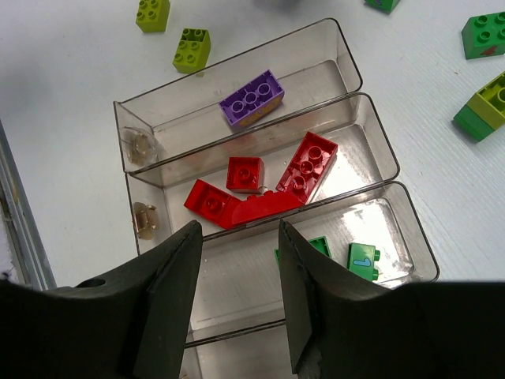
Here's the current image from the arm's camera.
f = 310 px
If this photo were rotated 90 degrees counterclockwise, would the green brick at pixel (193, 49) end up above or below the dark green lego at pixel (364, 256)? Answer: below
Would the yellow-green brick at pixel (486, 103) mostly fit inside a crop of the image's left half? Answer: no
Splitting the image with a vertical line between the purple lego at pixel (260, 96) and the yellow-green brick at pixel (486, 103), is the yellow-green brick at pixel (486, 103) in the right or left part? Answer: right
Adding atmospheric haze in post, where far objects fade toward gray, which of the green brick at pixel (193, 49) or the yellow-green brick at pixel (486, 103) would keep more of its original color? Answer: the yellow-green brick
If pixels are streamed from the bottom row upward, does the dark green lego at pixel (364, 256) arrive before the yellow-green brick at pixel (486, 103)? Answer: yes
If something is placed just right of the dark green lego at pixel (364, 256) in the picture, is it on the side of the dark green lego at pixel (364, 256) that faces the green brick at pixel (193, 49)? Answer: no
